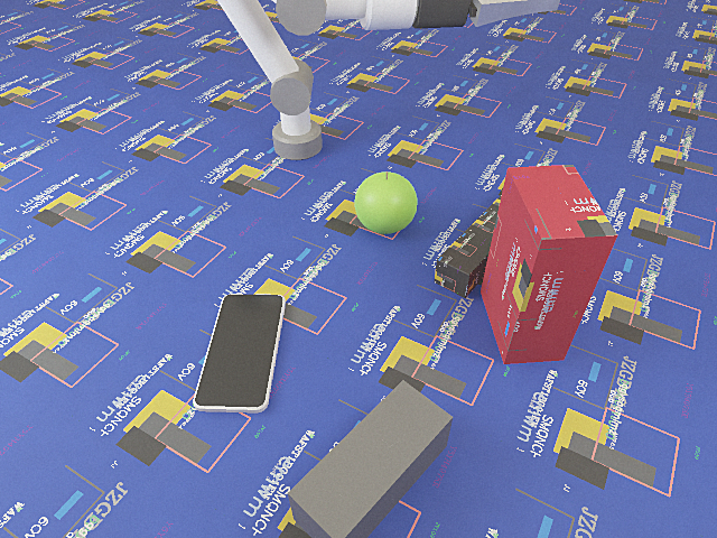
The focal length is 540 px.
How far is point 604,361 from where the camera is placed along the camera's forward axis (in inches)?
21.54

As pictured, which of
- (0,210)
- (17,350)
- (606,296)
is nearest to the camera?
(17,350)

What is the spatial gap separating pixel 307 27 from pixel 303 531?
1.686 feet

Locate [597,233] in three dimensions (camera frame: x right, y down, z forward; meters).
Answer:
(0.190, -0.028, 0.431)

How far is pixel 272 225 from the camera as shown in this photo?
70.3cm

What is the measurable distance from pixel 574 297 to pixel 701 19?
1.075m

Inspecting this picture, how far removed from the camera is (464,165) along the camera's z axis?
798 millimetres

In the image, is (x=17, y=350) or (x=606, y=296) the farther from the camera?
(x=606, y=296)

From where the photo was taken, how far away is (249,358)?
0.544 metres

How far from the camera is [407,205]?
647mm

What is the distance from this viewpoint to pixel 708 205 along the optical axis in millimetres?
725

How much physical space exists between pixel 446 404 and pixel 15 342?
45.2 centimetres

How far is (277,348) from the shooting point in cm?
55.7

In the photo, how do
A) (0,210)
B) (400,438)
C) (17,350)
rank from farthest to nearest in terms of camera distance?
(0,210) → (17,350) → (400,438)

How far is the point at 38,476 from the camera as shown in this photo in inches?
18.37

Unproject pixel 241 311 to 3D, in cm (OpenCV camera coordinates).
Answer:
(-12.7, 4.6, 58.8)

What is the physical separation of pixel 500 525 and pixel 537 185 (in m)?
0.286

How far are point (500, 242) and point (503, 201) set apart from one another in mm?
42

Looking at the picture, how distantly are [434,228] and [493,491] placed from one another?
0.341m

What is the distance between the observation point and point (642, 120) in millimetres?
885

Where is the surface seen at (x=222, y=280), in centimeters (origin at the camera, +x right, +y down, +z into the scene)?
(-15.9, 1.4, 63.3)

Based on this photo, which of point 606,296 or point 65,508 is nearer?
point 65,508
